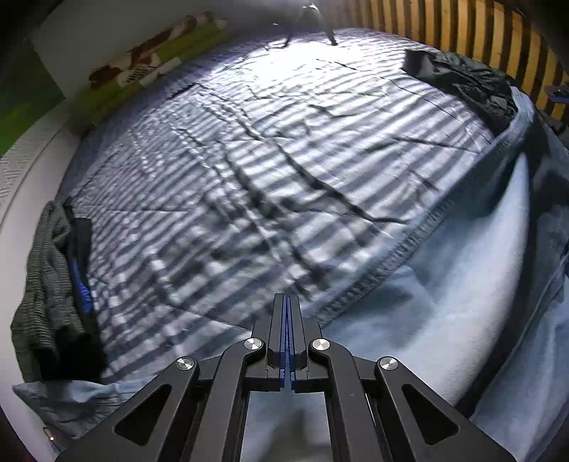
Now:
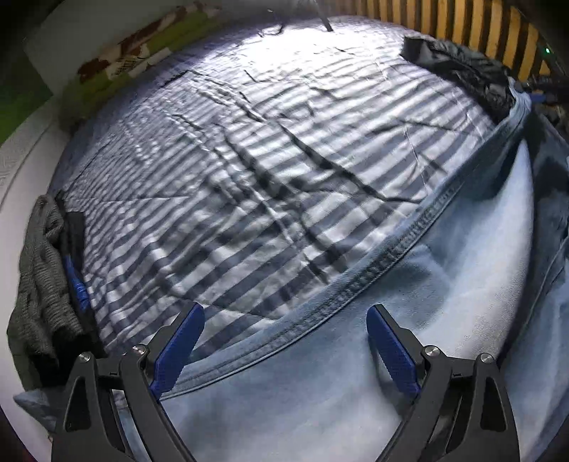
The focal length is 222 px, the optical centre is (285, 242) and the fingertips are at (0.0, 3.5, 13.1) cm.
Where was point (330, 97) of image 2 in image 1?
[327, 114]
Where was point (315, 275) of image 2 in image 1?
[299, 293]
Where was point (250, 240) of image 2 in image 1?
[241, 256]
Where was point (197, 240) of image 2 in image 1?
[193, 254]
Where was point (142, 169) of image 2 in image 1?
[147, 181]
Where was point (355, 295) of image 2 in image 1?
[336, 314]
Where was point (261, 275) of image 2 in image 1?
[249, 291]
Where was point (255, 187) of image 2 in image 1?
[249, 205]
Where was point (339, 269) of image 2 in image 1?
[322, 289]
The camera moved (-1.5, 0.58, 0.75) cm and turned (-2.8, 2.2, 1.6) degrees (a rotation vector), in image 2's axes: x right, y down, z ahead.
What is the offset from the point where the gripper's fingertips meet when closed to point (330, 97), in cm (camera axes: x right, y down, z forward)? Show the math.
Match in image 1: (327, 114)
Lens distortion: too large to triangulate
Depth by eye ~ 20.6 cm
Right of the camera ~ 5.1 cm
Down from the camera ~ -16.3 cm
From the fingertips = (right, down, depth) - fingertips = (5.1, -16.3, 20.6) - (0.0, 3.5, 13.1) = (5.1, -19.8, 7.5) cm
Between the fingers? no
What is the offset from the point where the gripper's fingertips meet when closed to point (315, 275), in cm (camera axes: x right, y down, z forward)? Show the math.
Match in image 1: (299, 293)
Lens distortion: small
Without the rotation = (299, 293) rotated by (2.8, -2.2, -1.6) degrees = (292, 281)
Disparity in x = 292 - 315 = -23 px
Pixels from centre = 292 - 285 = 7 px
Depth = (focal length * move right - pixels from centre * move ahead) / disparity = (222 * (-1.5) - 7 * 0.75) / (-23) = (-333 - 5.25) / (-23) = -338.25 / (-23) = 14.7 cm
Right of the camera = (x - centre x) * depth / focal length = (315 - 285) * 14.7 / 222 = 2.0 cm
Down from the camera = (y - centre y) * depth / focal length = (275 - 242) * 14.7 / 222 = 2.2 cm
From the fingertips = (right, down, depth) - fingertips = (2.0, 2.2, 14.7) - (0.0, 3.5, 13.1) = (2.0, -1.3, 1.6) cm
Between the fingers? no
